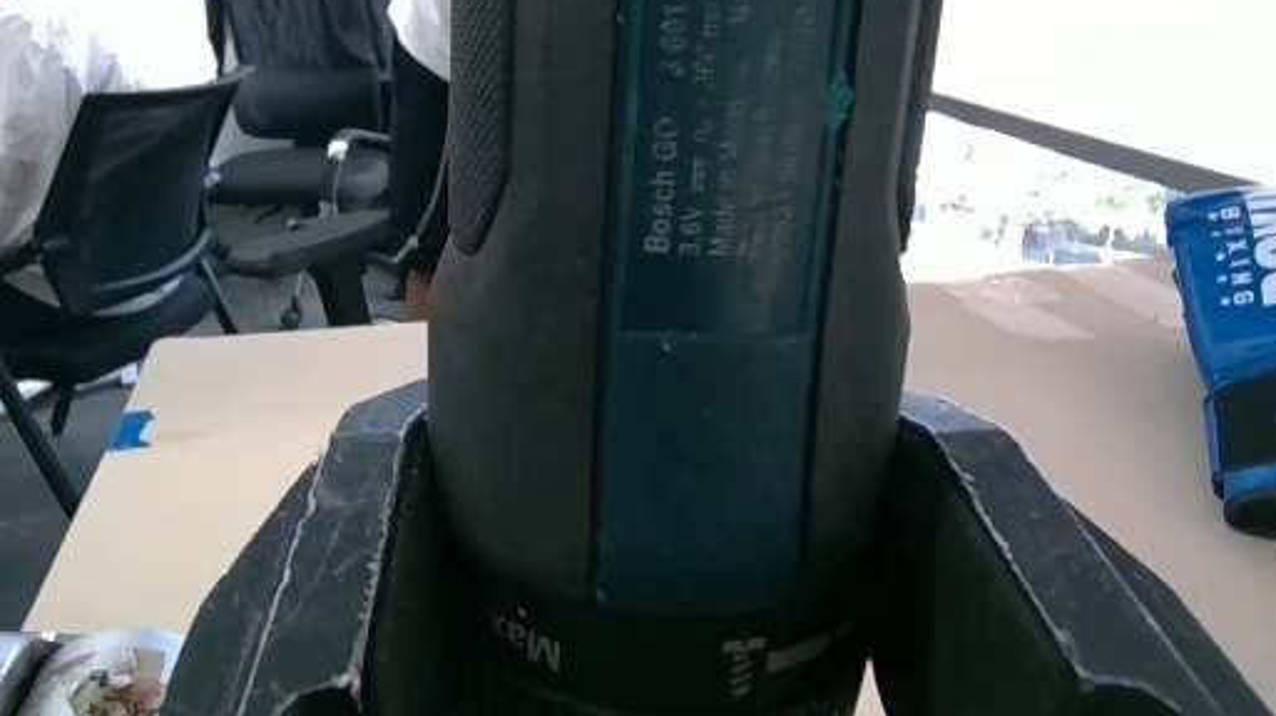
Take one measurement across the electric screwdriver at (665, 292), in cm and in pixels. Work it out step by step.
Actual size: about 3.3 cm
Edges: (437, 282), (904, 304)
Size in pixels = sqrt((904 - 437)^2 + (304 - 282)^2) = 468 px
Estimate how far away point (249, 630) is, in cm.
6.0
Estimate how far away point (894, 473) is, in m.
0.076
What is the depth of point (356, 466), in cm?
7.2
